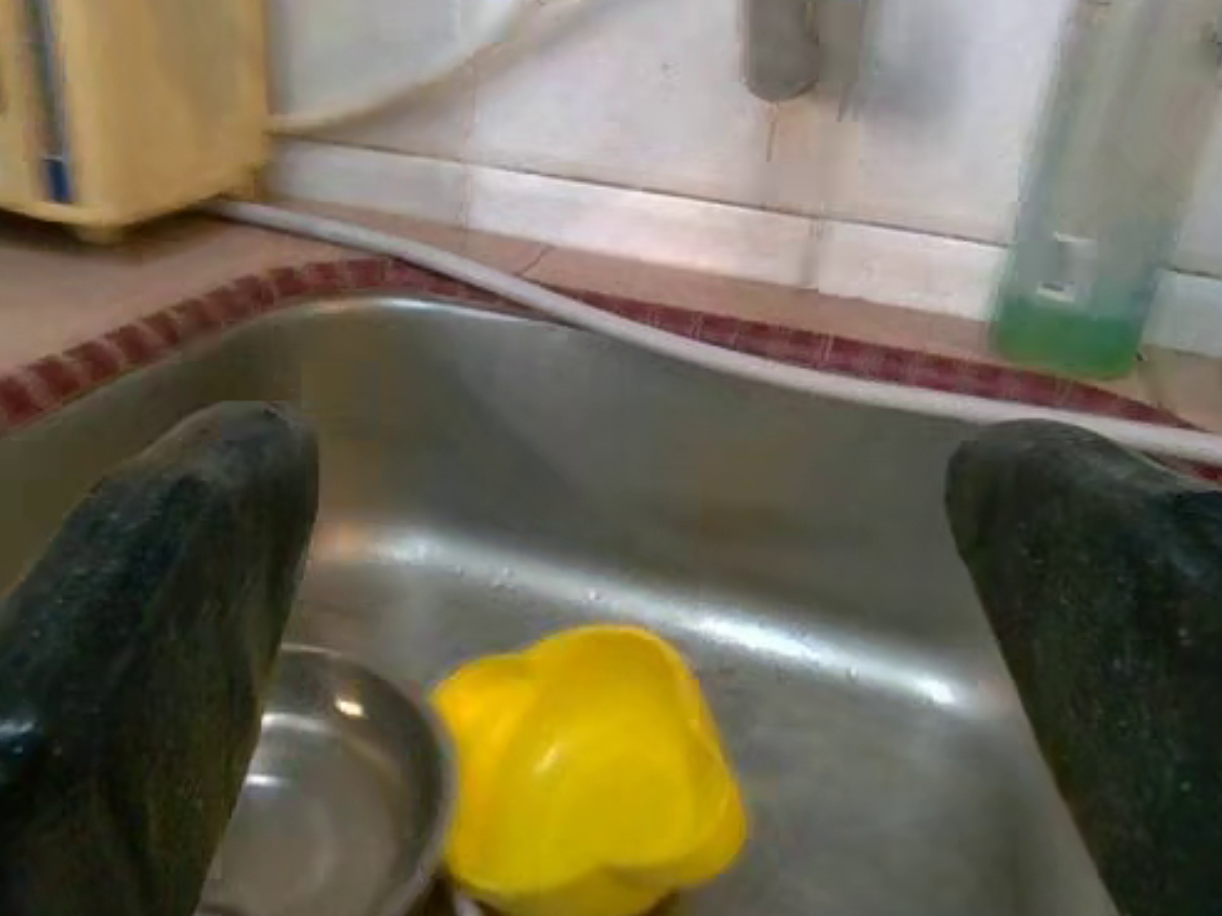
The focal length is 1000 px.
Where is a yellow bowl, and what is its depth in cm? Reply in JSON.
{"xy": [588, 770], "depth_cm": 37.2}
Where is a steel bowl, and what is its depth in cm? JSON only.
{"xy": [332, 797], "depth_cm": 38.7}
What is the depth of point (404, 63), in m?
0.544
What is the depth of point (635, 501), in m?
0.484
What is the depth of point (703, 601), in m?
0.488
